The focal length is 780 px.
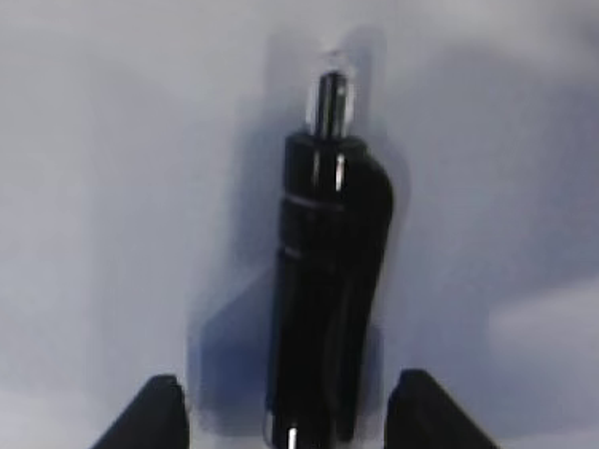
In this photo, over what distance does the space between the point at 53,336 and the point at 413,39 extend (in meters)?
0.07

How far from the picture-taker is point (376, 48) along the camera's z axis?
108mm

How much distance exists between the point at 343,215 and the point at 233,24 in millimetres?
31

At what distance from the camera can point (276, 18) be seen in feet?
0.35

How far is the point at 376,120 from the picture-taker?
0.365 feet

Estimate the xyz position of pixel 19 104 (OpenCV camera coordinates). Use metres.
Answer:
(-0.041, -0.018, 0.114)

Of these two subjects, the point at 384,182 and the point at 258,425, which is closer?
the point at 384,182

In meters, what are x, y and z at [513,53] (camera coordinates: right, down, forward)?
(0.029, -0.023, 0.107)

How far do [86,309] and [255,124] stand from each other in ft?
0.13

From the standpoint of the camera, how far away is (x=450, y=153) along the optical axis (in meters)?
0.11

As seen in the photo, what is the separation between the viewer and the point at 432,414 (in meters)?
0.10

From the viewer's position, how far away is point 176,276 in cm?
12.1

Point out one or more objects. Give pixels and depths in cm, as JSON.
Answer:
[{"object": "pen", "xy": [317, 343], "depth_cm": 11.3}]

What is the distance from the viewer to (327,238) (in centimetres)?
10.8

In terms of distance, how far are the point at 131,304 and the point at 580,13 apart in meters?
0.08

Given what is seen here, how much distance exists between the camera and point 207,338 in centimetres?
12.4
